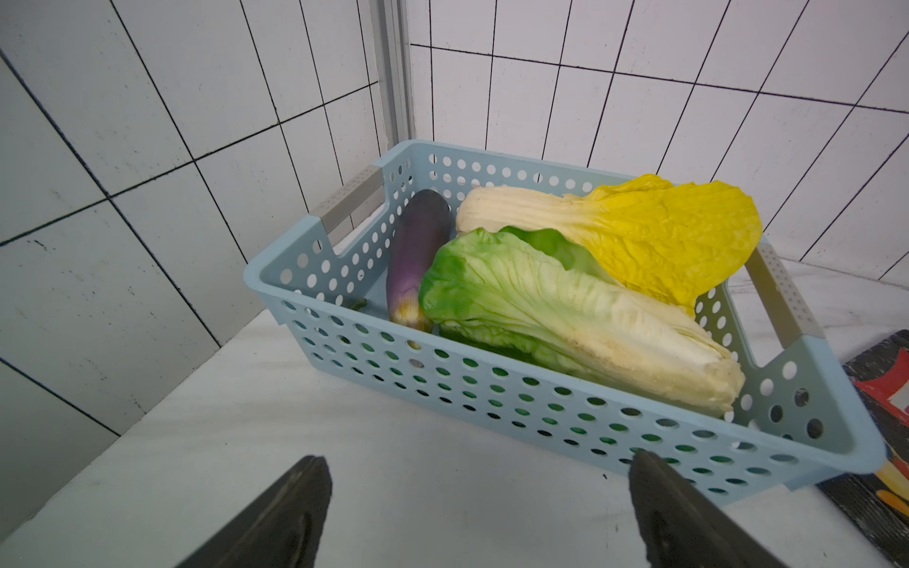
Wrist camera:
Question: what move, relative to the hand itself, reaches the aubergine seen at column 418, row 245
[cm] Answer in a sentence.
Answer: Relative to the gripper's fingertips, the aubergine seen at column 418, row 245 is positioned 3.4 cm left, 0.8 cm up and 15.2 cm forward.

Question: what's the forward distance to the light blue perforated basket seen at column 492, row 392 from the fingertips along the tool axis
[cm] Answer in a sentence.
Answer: The forward distance from the fingertips along the gripper's pointing direction to the light blue perforated basket seen at column 492, row 392 is 5.6 cm.

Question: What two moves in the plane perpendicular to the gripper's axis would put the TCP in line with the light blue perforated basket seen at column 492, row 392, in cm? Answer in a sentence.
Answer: To center the light blue perforated basket seen at column 492, row 392 on the tool axis, the gripper moves 1.3 cm right and 2.8 cm down.

